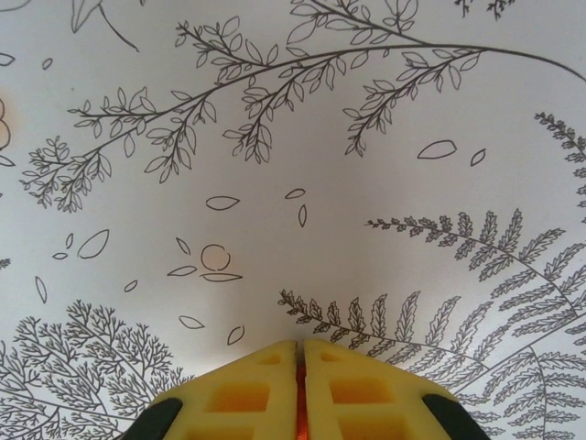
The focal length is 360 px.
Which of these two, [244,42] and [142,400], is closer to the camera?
[244,42]

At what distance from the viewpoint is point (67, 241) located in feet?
0.301

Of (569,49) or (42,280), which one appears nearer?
(569,49)

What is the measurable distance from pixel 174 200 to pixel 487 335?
8.5 centimetres

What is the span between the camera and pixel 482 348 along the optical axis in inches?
3.53

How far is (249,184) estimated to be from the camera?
0.280 feet

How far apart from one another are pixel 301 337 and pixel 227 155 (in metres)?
0.050

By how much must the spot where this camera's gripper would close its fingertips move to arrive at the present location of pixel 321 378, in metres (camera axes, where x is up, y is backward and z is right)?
(0.004, 0.023, 0.004)

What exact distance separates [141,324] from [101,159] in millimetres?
44

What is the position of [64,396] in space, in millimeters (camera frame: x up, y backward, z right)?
(-51, -102, -67)

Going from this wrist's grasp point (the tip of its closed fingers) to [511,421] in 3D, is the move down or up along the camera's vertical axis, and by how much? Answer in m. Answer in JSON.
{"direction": "down", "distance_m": 0.018}

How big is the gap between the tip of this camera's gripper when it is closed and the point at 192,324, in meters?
0.029

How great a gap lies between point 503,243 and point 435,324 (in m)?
0.026

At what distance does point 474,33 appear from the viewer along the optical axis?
7.5 cm

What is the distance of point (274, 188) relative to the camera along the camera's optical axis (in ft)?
0.279

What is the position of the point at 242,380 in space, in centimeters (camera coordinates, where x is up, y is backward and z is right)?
(-3.2, -7.1, -1.1)

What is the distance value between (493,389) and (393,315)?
0.034 meters

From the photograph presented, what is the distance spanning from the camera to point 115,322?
0.314 ft

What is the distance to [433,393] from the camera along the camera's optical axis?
6.3cm

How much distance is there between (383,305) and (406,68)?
0.056 metres

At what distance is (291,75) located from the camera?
3.13 inches

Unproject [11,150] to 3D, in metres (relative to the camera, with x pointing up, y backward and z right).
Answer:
(0.017, -0.088, -0.071)

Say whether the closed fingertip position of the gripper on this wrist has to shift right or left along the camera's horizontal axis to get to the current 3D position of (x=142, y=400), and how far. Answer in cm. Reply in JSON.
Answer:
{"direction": "left", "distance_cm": 4.5}

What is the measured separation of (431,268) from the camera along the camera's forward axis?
0.284ft
